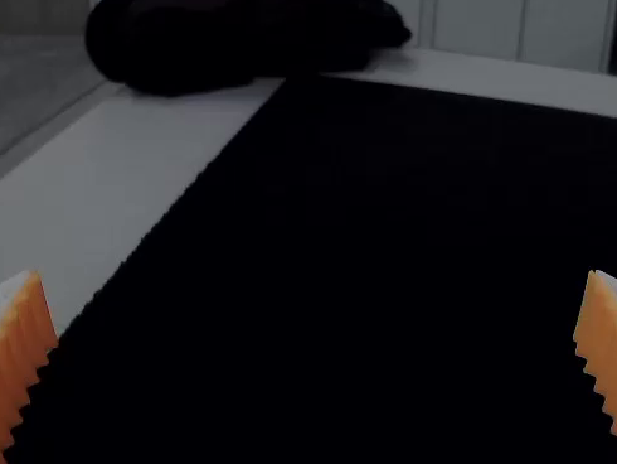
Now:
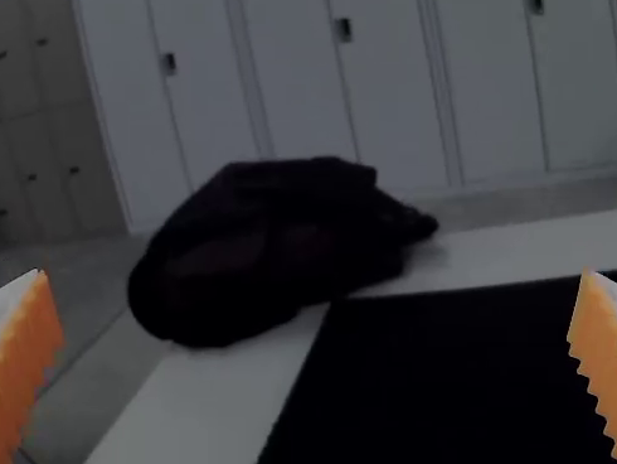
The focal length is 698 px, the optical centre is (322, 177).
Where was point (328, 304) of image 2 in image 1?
[283, 79]
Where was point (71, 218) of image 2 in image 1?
[39, 9]
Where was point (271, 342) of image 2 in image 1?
[219, 99]
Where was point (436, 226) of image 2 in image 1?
[409, 35]
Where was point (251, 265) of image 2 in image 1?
[218, 10]
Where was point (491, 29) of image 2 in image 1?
out of view
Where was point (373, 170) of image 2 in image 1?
out of view
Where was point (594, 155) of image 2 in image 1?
[569, 55]
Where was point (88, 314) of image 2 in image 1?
[36, 100]
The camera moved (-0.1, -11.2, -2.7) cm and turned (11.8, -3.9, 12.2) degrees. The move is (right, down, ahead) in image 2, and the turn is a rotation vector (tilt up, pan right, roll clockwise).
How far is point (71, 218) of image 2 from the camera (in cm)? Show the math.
Match in image 1: (39, 9)
Lens distortion: too large to triangulate
Depth ≈ 407.4 cm
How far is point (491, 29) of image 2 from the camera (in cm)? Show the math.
Match in image 1: out of view, so can't triangulate
Depth ≈ 327.4 cm
